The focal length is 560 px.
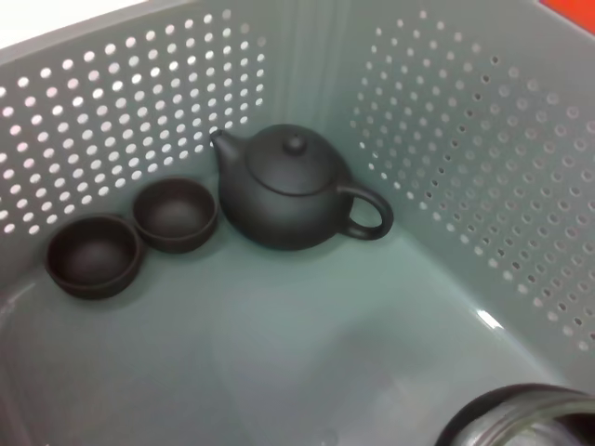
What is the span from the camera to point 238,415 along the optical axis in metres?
0.280

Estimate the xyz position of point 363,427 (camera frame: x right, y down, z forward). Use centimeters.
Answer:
(3.0, 10.2, 28.3)

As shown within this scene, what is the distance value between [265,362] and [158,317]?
0.063m

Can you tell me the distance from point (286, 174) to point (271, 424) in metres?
0.133

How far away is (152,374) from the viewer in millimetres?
288

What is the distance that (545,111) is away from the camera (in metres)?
0.256

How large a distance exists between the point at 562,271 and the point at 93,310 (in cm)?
24.4

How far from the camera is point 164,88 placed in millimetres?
302

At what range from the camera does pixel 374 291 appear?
0.333 m

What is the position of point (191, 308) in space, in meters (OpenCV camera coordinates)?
(-0.062, 0.046, 0.312)

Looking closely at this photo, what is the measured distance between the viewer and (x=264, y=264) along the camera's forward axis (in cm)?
33.4

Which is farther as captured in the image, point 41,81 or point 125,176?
point 125,176

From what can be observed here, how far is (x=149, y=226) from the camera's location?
331mm

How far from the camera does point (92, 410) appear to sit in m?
0.274

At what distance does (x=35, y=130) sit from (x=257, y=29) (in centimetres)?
12.5

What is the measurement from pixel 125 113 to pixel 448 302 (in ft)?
0.690

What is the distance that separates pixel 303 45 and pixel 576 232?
175 millimetres

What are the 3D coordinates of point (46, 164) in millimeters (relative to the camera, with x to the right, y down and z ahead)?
(-128, -30, 282)

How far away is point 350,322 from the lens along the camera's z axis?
0.318 m

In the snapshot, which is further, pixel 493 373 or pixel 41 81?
pixel 493 373
